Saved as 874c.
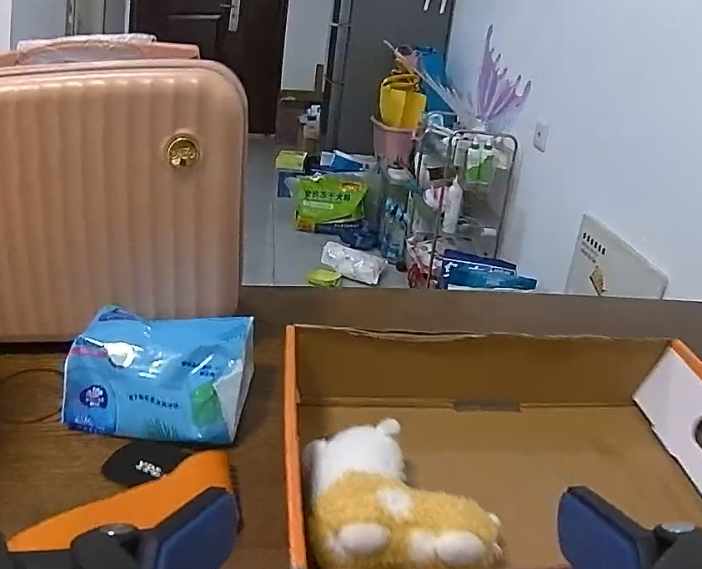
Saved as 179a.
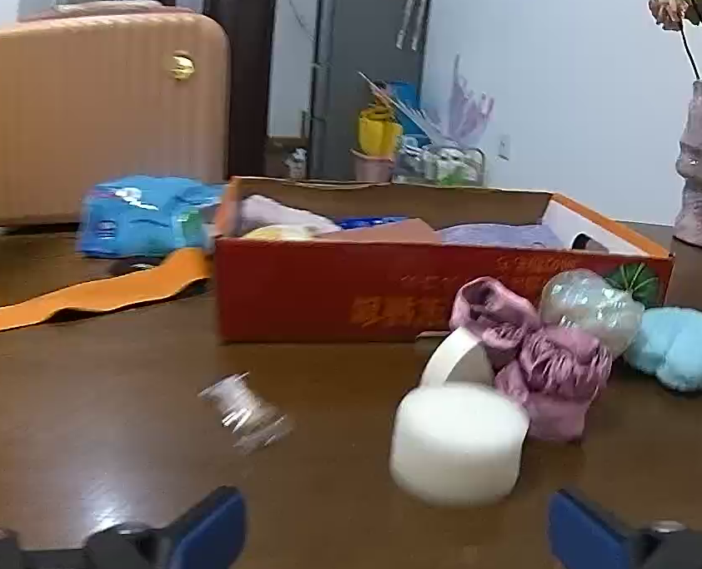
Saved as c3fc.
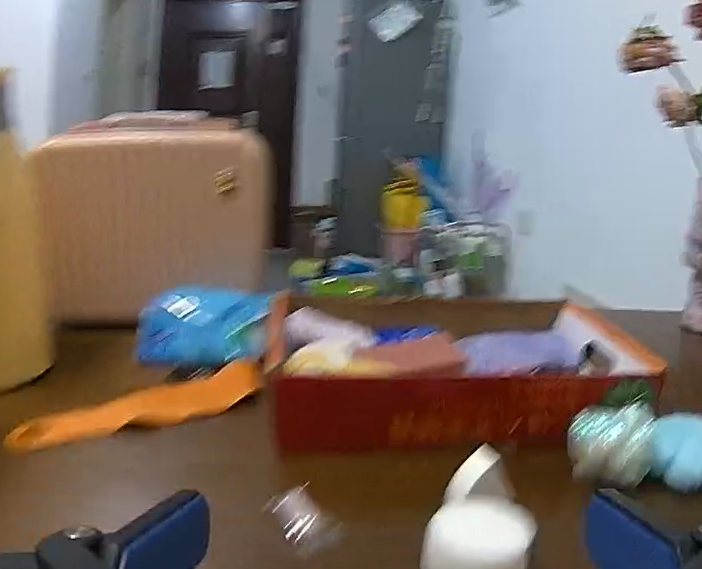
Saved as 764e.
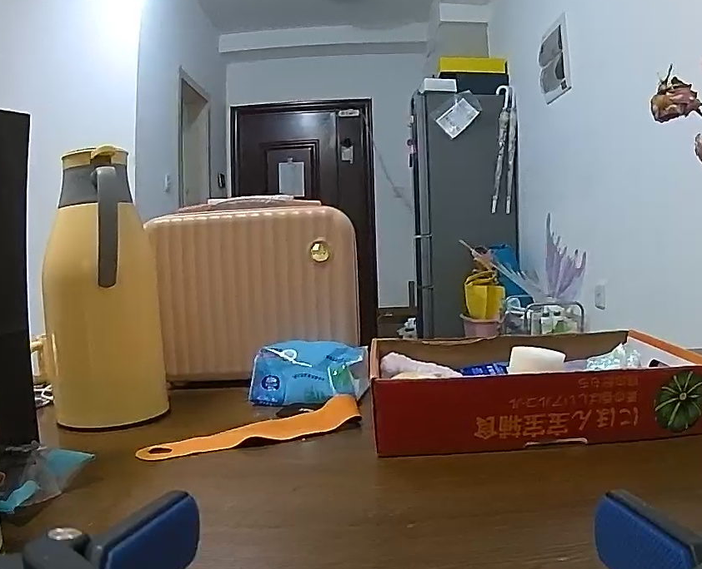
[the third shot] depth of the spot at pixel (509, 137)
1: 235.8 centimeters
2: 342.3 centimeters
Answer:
1
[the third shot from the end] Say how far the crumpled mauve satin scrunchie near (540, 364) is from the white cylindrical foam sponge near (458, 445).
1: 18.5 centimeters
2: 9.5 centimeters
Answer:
2
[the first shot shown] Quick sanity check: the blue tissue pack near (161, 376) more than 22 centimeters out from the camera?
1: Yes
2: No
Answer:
1
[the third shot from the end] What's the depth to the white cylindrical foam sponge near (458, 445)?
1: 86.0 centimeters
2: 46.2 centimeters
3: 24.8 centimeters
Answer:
3
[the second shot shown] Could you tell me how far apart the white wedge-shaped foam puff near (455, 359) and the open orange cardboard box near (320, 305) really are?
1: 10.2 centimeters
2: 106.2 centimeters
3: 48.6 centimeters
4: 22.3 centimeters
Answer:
1
